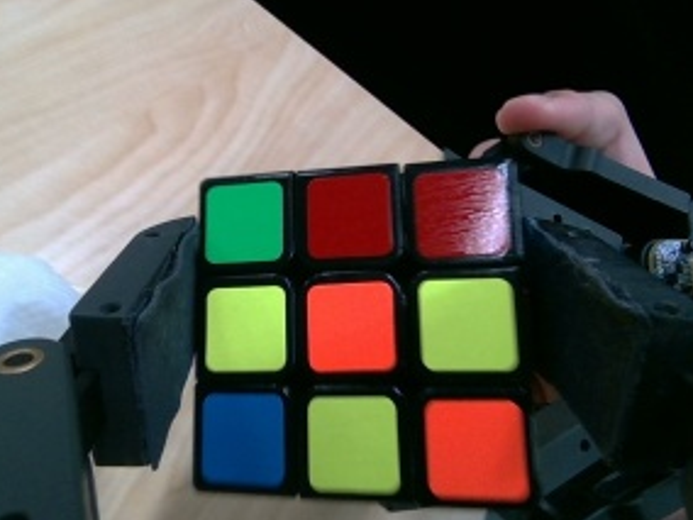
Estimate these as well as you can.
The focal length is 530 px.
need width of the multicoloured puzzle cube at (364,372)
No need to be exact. Approx. 5 cm.
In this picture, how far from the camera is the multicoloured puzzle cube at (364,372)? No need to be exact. Approx. 9 cm.
